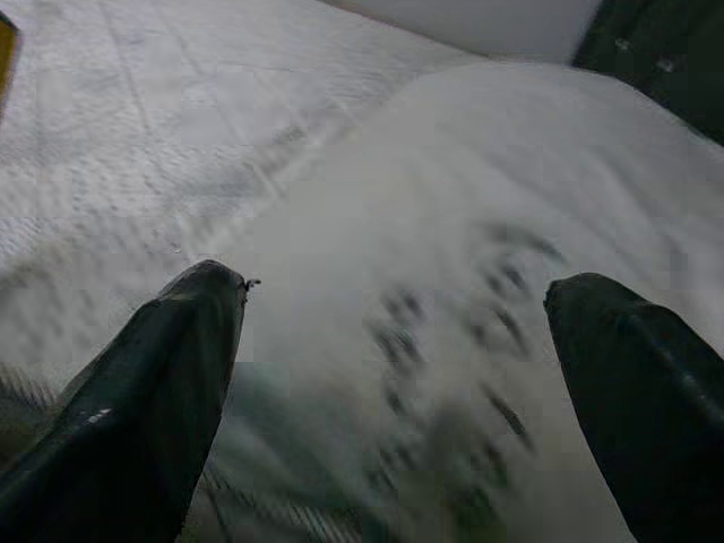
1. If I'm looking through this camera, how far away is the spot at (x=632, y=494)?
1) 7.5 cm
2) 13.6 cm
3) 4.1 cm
1) 7.5 cm
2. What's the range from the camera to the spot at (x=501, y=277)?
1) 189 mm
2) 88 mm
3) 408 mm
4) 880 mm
1) 189 mm
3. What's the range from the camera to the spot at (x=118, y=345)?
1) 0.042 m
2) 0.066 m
2) 0.066 m
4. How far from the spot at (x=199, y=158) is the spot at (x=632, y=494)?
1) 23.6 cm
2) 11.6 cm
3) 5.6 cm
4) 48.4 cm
4) 48.4 cm
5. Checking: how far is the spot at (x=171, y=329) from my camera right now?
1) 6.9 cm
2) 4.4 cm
1) 6.9 cm
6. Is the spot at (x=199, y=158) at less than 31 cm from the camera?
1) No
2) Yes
1) No
